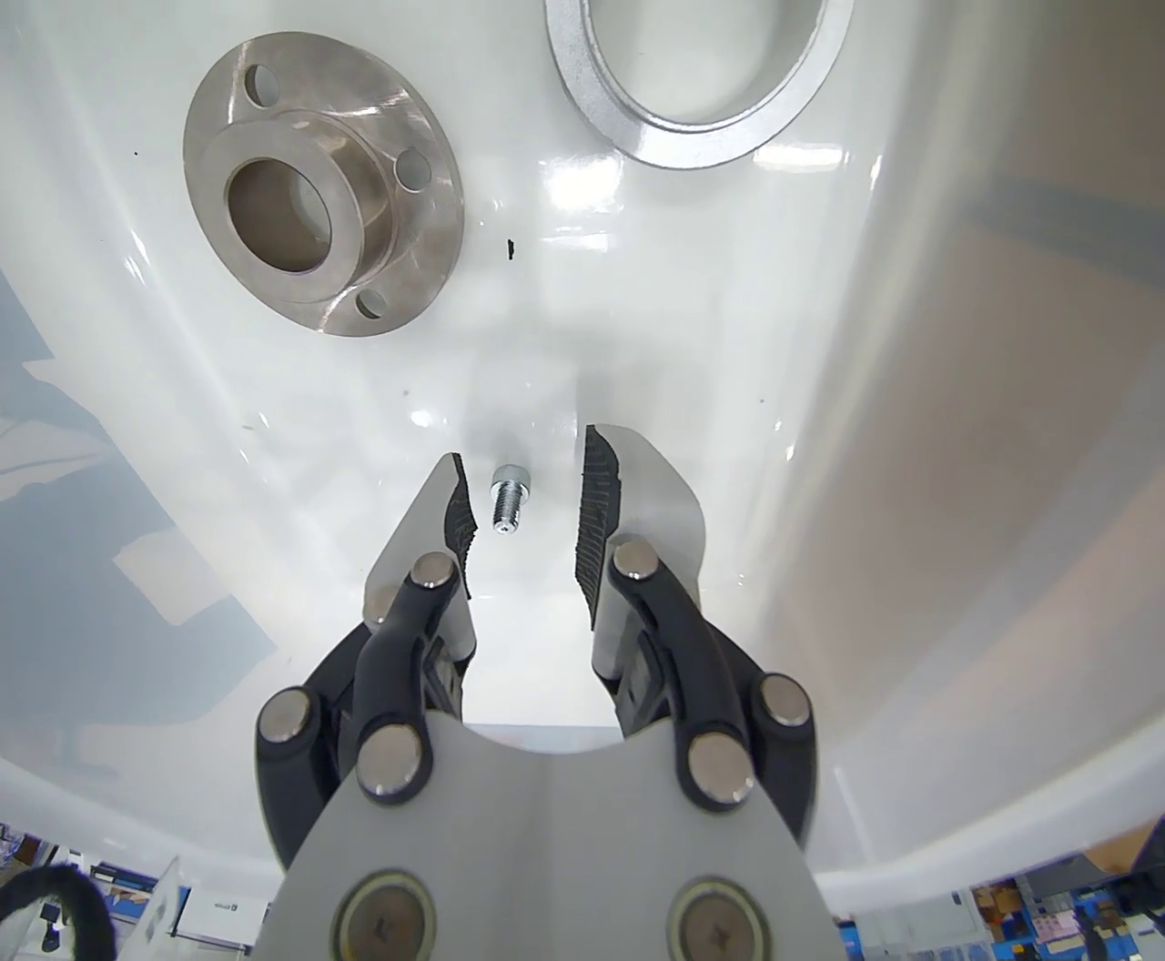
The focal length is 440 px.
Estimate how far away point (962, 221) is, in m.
0.082
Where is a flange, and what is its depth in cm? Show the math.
Position in the image: (399, 255)
Opposite edges: (223, 263), (424, 102)
Span in the image = sqrt((424 - 223)^2 + (263 - 102)^2) = 258 px
Actual span: about 4.8 cm
Depth = focal length * actual span / span in the image = 440 * 4.8 / 258 = 8.2 cm
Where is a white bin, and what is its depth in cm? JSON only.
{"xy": [909, 456], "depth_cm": 9.9}
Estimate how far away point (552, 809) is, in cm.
5.4
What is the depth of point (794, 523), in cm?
14.8
